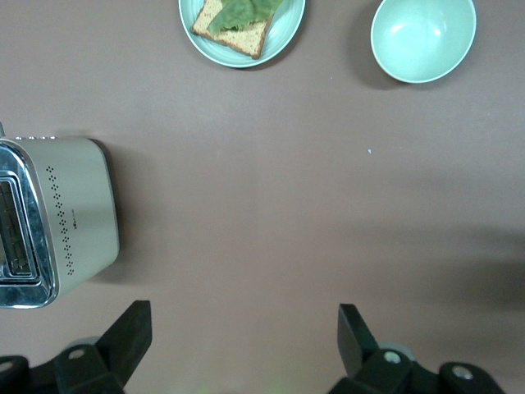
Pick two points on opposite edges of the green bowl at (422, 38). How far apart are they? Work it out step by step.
Real size ~ 13.2 cm
Opposite edges: (371, 41), (472, 41)
Size in the image = 472 - 371 = 101 px
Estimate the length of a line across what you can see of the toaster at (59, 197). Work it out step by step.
Real size ~ 25.0 cm
Opposite edges: (59, 137), (59, 295)
Size in the image = 295 - 137 = 158 px
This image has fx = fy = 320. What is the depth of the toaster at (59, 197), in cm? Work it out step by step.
Distance = focal length * real size / size in the image = 320 * 25.0 / 158 = 50.6 cm
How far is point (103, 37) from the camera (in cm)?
54.8
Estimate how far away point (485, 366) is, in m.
0.568
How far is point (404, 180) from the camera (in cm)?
52.4
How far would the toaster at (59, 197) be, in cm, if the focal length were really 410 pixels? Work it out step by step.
Distance = focal length * real size / size in the image = 410 * 25.0 / 158 = 64.9 cm
